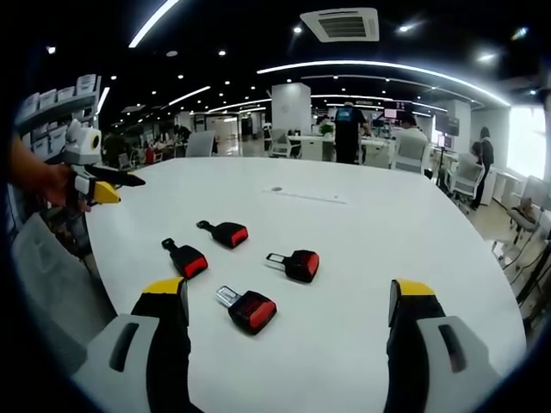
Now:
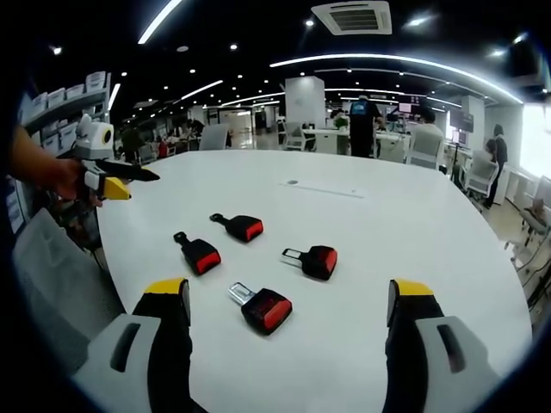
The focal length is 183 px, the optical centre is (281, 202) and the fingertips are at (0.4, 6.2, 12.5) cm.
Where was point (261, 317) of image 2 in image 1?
[247, 317]
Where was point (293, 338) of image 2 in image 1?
[278, 338]
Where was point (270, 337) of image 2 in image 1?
[257, 337]
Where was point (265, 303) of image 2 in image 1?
[251, 304]
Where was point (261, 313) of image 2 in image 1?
[247, 314]
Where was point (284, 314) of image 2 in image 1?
[269, 315]
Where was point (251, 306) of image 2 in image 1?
[238, 308]
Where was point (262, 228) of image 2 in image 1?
[246, 234]
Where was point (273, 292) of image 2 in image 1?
[258, 294]
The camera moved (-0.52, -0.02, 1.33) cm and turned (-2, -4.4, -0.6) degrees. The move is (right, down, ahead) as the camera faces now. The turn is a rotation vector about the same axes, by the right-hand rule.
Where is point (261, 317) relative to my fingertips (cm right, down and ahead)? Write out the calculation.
Same point in image 1: (247, 317)
Lens distortion: too large to triangulate
Estimated depth ≈ 17.7 cm
Right of the camera ≈ -2.3 cm
Down from the camera ≈ 13.0 cm
From the fingertips = (right, down, depth) - fingertips = (-2.3, 13.0, 17.7) - (0.4, 6.2, 12.5) = (-2.7, 6.8, 5.2) cm
Between the fingers? no
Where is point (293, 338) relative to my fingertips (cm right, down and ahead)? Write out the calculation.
Same point in image 1: (278, 338)
Lens distortion: too large to triangulate
Estimated depth ≈ 17.1 cm
Right of the camera ≈ 1.4 cm
Down from the camera ≈ 16.0 cm
From the fingertips = (right, down, depth) - fingertips = (1.4, 16.0, 17.1) - (0.4, 6.2, 12.5) = (1.0, 9.8, 4.6) cm
Between the fingers? no
